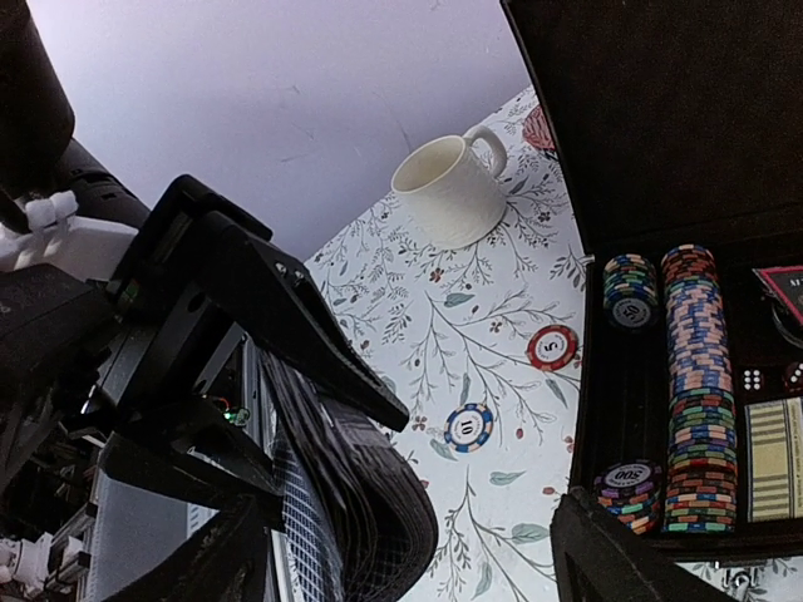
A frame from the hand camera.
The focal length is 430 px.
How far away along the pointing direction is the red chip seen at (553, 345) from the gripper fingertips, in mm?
204 mm along the approach axis.
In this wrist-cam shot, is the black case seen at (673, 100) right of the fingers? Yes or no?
yes
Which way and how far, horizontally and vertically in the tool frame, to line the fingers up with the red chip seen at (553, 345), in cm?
Move the gripper 11 cm right and 8 cm down.
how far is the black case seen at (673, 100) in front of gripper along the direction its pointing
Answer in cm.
20 cm along the approach axis.
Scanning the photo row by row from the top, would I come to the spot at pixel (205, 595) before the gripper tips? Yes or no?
No.
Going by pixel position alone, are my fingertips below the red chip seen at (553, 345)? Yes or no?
Yes.
